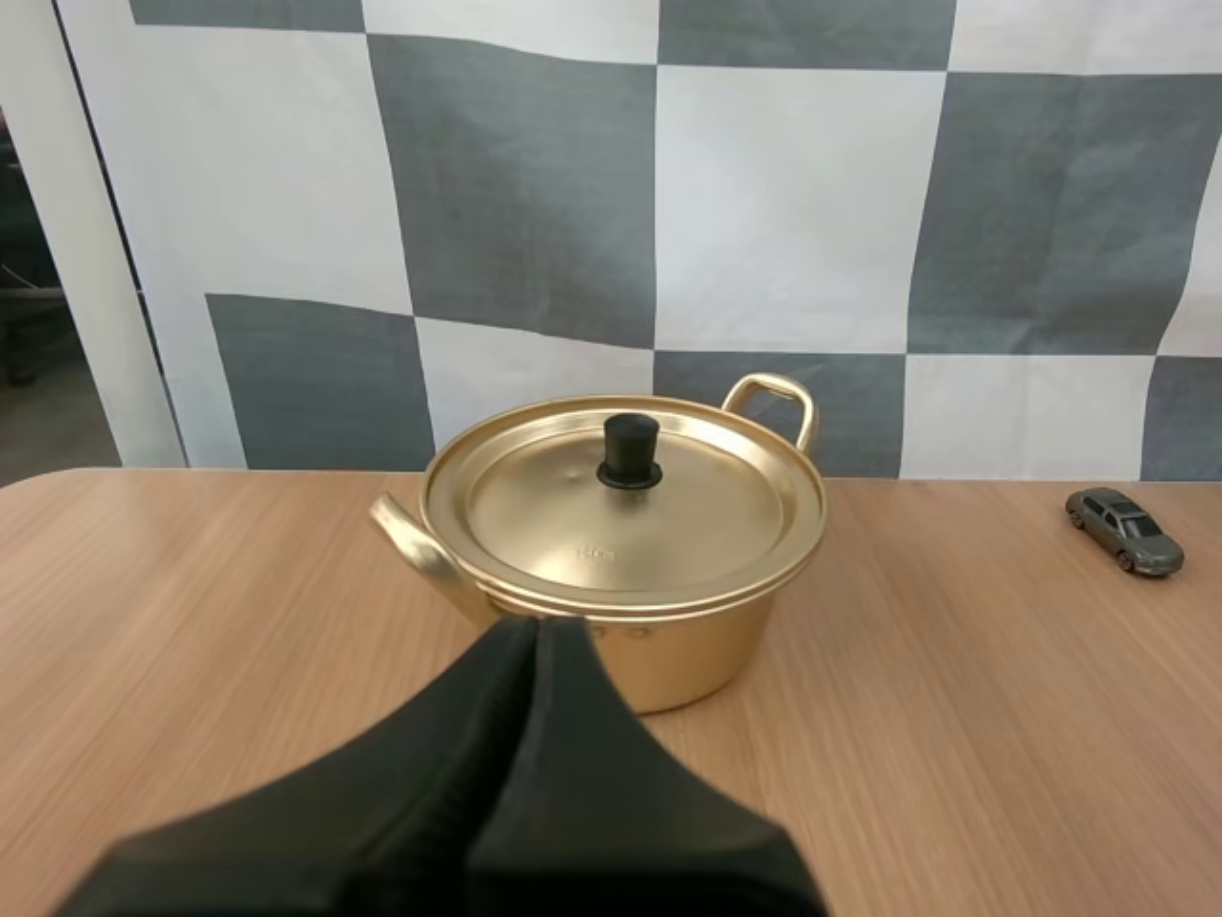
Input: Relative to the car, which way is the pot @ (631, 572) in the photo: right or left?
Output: Left
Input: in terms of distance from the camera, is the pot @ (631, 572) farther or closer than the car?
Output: Closer
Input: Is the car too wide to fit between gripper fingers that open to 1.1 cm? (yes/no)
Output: Yes
